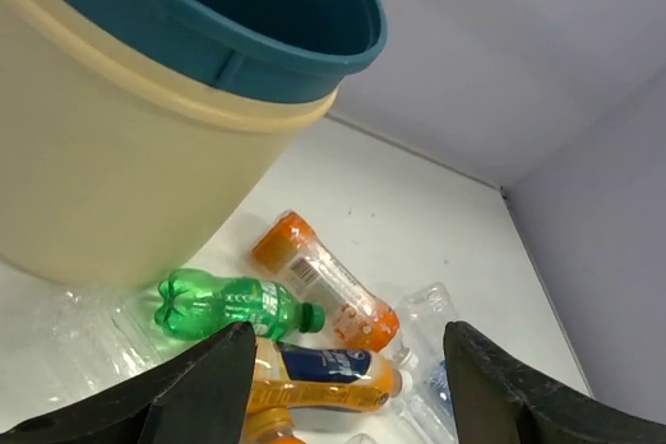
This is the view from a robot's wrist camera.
Q1. As the camera sees it, are both 'the gripper isn't right of the green bottle at (200, 300)' and 'the green bottle at (200, 300) isn't left of the gripper' true?
A1. no

Q2. On which side should I place a label so it stays clear of the green bottle at (200, 300), right or left?
A2. right

